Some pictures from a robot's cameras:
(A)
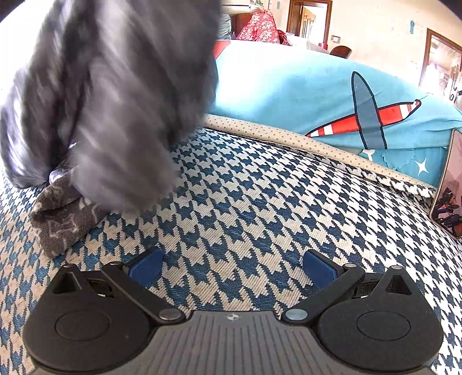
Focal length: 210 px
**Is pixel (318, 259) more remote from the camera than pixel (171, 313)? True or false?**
True.

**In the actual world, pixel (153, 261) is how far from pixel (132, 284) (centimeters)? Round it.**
5 cm.

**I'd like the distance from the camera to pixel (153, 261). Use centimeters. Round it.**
12 cm.

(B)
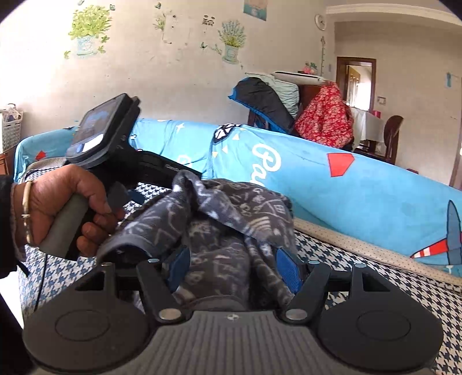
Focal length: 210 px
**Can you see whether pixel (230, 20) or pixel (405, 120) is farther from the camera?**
Pixel (405, 120).

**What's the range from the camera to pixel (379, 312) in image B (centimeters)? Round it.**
5 cm.

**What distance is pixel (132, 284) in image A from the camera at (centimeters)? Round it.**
7 cm.

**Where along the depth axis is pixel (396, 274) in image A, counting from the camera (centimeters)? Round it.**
7 cm.

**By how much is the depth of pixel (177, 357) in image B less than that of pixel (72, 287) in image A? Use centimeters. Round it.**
3 cm.

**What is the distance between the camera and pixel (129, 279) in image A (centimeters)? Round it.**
7 cm.

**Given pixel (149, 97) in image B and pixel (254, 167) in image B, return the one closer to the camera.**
Pixel (254, 167) in image B.

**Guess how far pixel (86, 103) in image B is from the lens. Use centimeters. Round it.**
111 cm.

